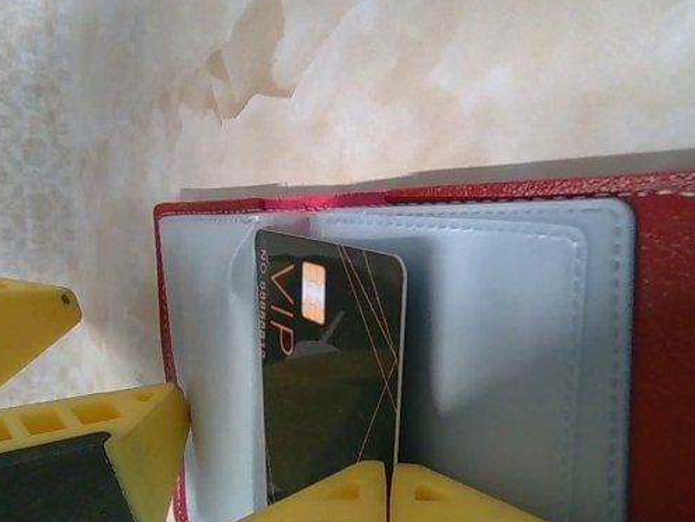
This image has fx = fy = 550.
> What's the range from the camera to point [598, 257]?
2.7 in
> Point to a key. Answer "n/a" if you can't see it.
n/a
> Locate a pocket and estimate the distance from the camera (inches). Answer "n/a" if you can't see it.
[500, 350], 3.1 in
